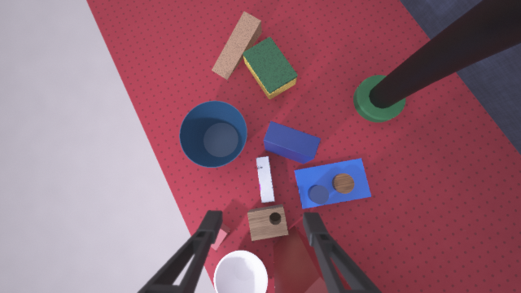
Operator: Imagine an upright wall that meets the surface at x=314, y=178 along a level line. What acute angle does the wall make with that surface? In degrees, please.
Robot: 90
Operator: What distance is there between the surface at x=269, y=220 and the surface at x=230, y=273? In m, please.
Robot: 0.12
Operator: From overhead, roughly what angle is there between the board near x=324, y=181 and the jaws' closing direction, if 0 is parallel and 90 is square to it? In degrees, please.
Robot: 11
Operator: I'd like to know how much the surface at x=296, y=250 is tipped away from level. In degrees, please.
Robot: 90
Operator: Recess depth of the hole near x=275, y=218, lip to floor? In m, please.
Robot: 0.03
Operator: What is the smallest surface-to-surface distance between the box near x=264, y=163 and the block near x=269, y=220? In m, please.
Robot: 0.01
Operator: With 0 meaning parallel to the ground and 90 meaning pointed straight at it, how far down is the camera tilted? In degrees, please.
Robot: 80
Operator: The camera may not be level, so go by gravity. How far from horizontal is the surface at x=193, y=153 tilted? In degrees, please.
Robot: 70
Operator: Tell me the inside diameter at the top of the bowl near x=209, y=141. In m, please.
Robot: 0.11
